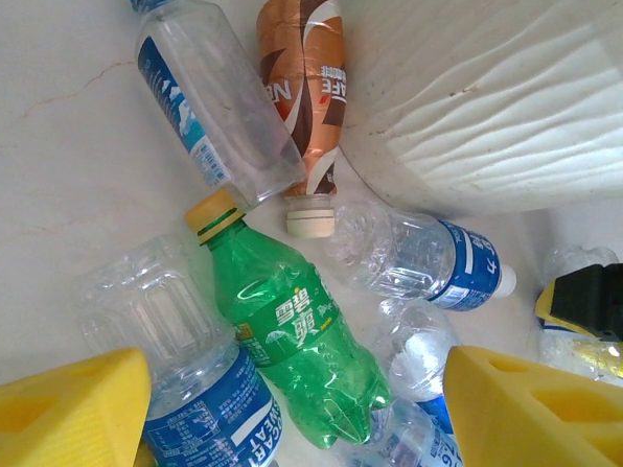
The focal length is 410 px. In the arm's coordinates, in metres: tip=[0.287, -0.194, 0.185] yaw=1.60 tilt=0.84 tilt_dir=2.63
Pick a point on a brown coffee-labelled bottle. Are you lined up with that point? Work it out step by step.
Brown coffee-labelled bottle: at (304, 82)
Where the gripper would land if lowered vertically: (173, 344)
Error right in the picture ≈ 0.074 m
Error up in the picture ≈ 0.157 m
Picture right, in the arm's axes = (cos(yaw), sin(yaw)) = (cos(1.60), sin(1.60)) = (-0.029, 1.000)
Picture up, in the arm's axes = (-sin(yaw), cos(yaw)) = (-1.000, -0.029)
Move = error right × picture right + error up × picture up = 0.074 × (-0.029, 1.000) + 0.157 × (-1.000, -0.029) = (-0.159, 0.069) m
New position = tip + move = (0.287, -0.194) + (-0.159, 0.069) = (0.128, -0.125) m
Length of the move = √((-0.159)² + 0.069²) = 0.173 m
Lined up (within 0.02 m)? 0.173 ≥ 0.02, so no
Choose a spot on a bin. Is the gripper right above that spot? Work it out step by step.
Bin: at (477, 91)
Where the gripper would land if lowered vertically: (173, 344)
Error right in the picture ≈ 0.133 m
Error up in the picture ≈ 0.126 m
Picture right, in the arm's axes = (cos(yaw), sin(yaw)) = (cos(1.60), sin(1.60)) = (-0.029, 1.000)
Picture up, in the arm's axes = (-sin(yaw), cos(yaw)) = (-1.000, -0.029)
Move = error right × picture right + error up × picture up = 0.133 × (-0.029, 1.000) + 0.126 × (-1.000, -0.029) = (-0.130, 0.129) m
New position = tip + move = (0.287, -0.194) + (-0.130, 0.129) = (0.157, -0.065) m
Length of the move = √((-0.130)² + 0.129²) = 0.183 m
Lined up (within 0.02 m)? 0.183 ≥ 0.02, so no
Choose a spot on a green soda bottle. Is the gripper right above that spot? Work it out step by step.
Green soda bottle: at (289, 331)
Where the gripper would land if lowered vertically: (173, 344)
Error right in the picture ≈ 0.061 m
Error up in the picture ≈ 0.004 m
Picture right, in the arm's axes = (cos(yaw), sin(yaw)) = (cos(1.60), sin(1.60)) = (-0.029, 1.000)
Picture up, in the arm's axes = (-sin(yaw), cos(yaw)) = (-1.000, -0.029)
Move = error right × picture right + error up × picture up = 0.061 × (-0.029, 1.000) + 0.004 × (-1.000, -0.029) = (-0.006, 0.061) m
New position = tip + move = (0.287, -0.194) + (-0.006, 0.061) = (0.281, -0.133) m
Length of the move = √((-0.006)² + 0.061²) = 0.061 m
Lined up (within 0.02 m)? 0.061 ≥ 0.02, so no
